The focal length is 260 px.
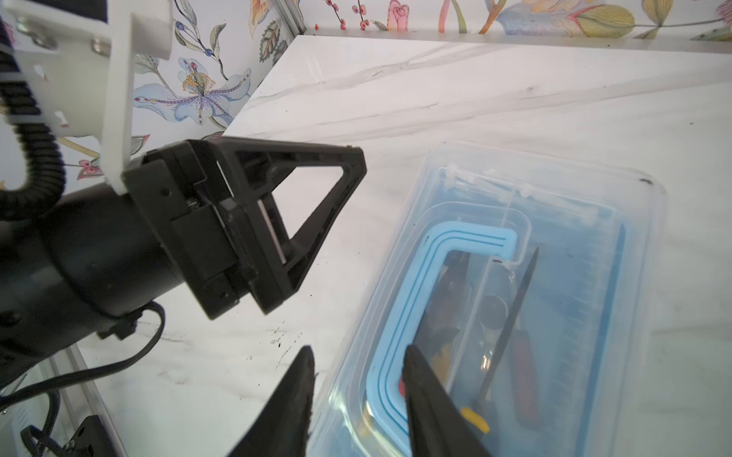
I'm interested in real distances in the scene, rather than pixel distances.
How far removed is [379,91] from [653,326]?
1.355 ft

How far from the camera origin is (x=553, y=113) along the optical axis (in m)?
0.315

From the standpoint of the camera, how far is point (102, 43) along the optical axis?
0.097 metres

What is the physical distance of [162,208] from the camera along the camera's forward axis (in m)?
0.095

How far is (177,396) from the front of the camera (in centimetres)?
32.5

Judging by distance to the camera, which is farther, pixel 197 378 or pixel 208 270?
pixel 197 378

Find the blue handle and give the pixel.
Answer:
(435, 245)

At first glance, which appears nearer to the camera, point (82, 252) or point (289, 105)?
point (82, 252)

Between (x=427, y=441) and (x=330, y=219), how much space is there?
0.301 feet

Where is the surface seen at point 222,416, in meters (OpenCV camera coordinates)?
(-0.154, 0.217, 0.296)

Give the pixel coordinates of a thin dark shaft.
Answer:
(511, 317)

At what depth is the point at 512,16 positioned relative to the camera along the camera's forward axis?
1.289 feet

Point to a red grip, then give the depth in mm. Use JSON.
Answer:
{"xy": [524, 379], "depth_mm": 221}

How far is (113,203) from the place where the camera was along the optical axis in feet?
0.357

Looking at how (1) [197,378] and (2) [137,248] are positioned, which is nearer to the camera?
(2) [137,248]

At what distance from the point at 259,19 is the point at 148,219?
65.1 centimetres

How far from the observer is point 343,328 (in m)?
0.291

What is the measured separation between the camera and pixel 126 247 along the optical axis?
107 millimetres

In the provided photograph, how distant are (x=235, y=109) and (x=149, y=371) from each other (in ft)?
1.638

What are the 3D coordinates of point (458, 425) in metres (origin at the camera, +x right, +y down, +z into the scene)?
(0.024, 0.046, 0.060)
